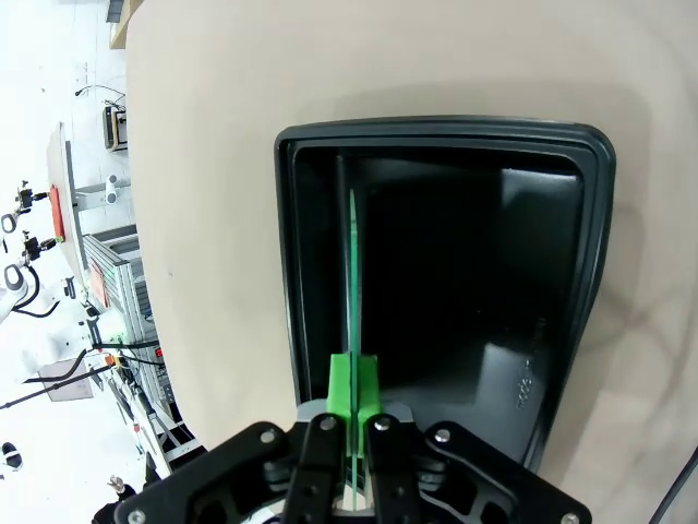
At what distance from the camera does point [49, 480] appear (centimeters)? 203.9 cm
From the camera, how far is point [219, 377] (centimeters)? 37.1 cm
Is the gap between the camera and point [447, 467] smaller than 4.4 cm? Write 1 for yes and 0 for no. 0
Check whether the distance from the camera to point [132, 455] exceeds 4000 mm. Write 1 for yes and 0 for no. 0
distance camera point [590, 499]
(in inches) 5.1 in
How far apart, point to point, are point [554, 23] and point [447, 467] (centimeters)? 14.4 cm
